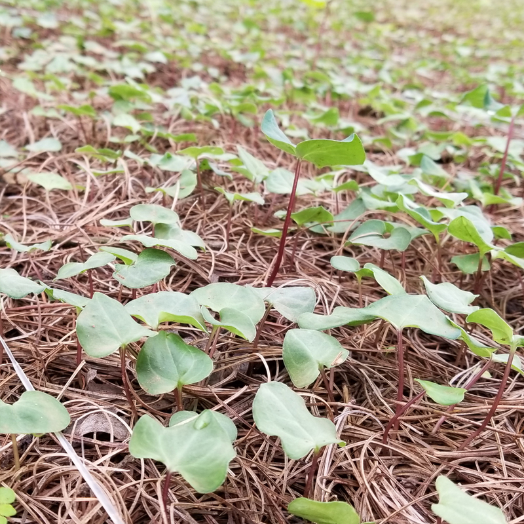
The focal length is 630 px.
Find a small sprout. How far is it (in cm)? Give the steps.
Position in the image: (187, 447)
Edge pixels: (133, 431), (231, 460)
Span in pixels = sqrt((231 - 133)**2 + (460 - 431)**2) = 102 px
True span ~ 4.1 cm
Depth = focal length * true span / span in pixels = 630 * 4.1 / 102 = 25.3 cm
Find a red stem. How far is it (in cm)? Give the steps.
Position in the image: (285, 226)
Edge pixels: (270, 287), (300, 160)
Span in pixels = sqrt((300 - 270)**2 + (287 - 160)**2) = 130 px
True span ~ 7.8 cm
Depth = focal length * true span / span in pixels = 630 * 7.8 / 130 = 37.8 cm
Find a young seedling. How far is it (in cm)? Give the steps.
Position in the image: (313, 155)
Edge pixels: (267, 285), (318, 139)
Span in pixels = sqrt((318 - 267)**2 + (285 - 139)**2) = 155 px
True span ~ 8.3 cm
Depth = focal length * true span / span in pixels = 630 * 8.3 / 155 = 33.7 cm
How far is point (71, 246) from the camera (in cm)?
41.4
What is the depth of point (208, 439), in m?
0.255
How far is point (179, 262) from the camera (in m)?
0.395
